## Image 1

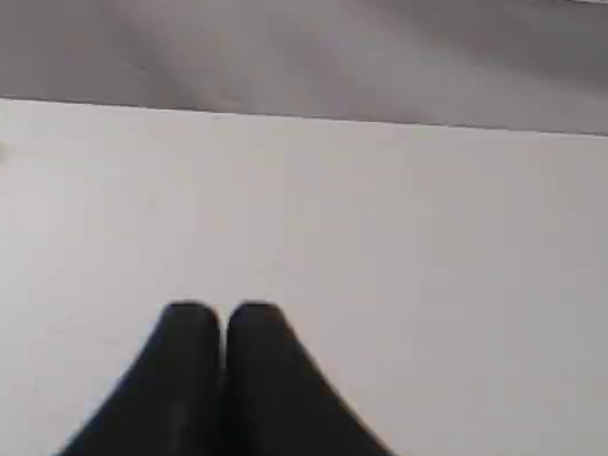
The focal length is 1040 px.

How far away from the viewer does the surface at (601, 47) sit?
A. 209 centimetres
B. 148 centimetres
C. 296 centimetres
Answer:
B. 148 centimetres
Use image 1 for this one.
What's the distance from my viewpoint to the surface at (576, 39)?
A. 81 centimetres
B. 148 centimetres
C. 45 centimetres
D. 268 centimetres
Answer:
B. 148 centimetres
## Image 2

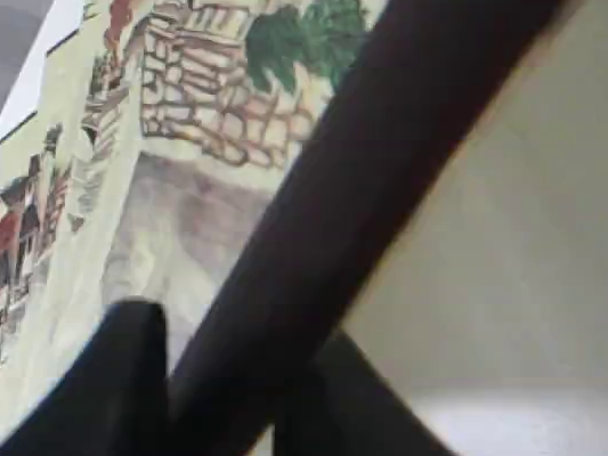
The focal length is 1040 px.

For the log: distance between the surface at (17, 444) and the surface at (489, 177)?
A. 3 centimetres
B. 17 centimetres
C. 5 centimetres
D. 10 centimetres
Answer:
B. 17 centimetres
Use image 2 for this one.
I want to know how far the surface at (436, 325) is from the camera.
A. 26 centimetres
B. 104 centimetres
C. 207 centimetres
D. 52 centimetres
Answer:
A. 26 centimetres
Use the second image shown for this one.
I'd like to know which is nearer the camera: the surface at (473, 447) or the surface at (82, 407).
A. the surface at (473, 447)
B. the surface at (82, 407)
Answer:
B. the surface at (82, 407)
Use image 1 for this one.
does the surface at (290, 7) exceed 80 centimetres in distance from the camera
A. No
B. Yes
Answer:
B. Yes
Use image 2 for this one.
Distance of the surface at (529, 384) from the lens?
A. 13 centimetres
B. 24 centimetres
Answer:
B. 24 centimetres
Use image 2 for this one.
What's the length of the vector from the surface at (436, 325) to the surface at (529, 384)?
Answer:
3 centimetres
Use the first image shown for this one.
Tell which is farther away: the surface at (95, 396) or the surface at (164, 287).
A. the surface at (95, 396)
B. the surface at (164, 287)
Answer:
B. the surface at (164, 287)
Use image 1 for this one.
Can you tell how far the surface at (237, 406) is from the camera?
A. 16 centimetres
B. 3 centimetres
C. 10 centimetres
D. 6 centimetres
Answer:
C. 10 centimetres
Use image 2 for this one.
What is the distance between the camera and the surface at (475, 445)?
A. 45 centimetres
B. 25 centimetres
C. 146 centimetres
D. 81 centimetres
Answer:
B. 25 centimetres
